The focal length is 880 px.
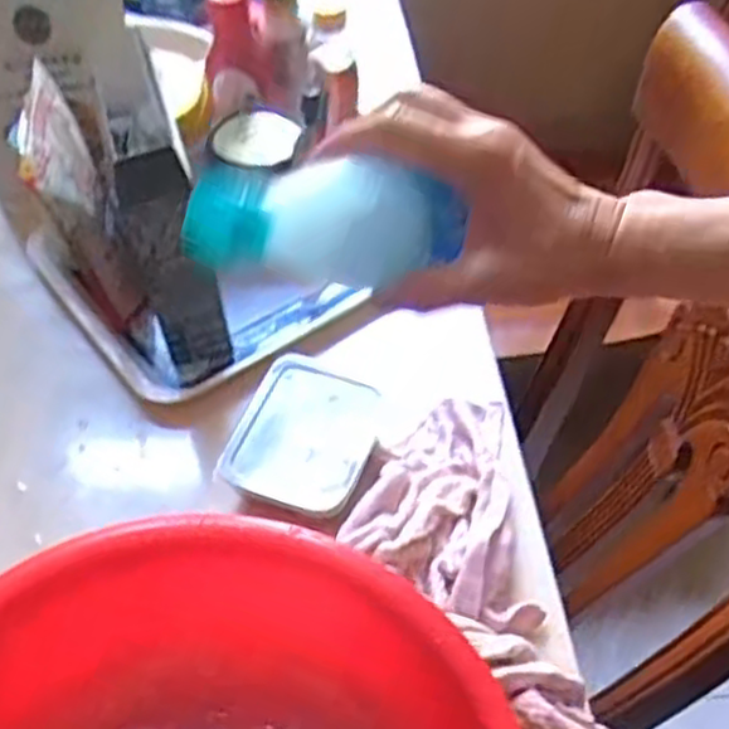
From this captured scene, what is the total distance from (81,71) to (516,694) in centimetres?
68.2

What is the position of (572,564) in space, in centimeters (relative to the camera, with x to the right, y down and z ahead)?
(19.3, 19.1, 80.7)

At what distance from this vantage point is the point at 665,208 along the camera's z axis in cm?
43.9

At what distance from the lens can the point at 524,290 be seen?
1.465 feet

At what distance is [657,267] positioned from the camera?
426mm

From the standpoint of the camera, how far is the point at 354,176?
1.387 feet

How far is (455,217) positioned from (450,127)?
0.04 meters

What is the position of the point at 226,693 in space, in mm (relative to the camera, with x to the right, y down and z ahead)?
(-91, 216, 538)

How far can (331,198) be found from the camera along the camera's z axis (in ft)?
1.33

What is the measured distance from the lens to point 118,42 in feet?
2.79

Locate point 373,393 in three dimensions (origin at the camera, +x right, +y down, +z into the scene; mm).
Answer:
(6, 30, 742)

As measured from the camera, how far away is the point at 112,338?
2.629 ft

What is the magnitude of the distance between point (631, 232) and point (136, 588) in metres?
0.35

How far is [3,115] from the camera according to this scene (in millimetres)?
907

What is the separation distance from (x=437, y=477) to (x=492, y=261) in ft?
1.03

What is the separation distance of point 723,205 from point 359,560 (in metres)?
0.27

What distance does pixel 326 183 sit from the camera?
1.353ft
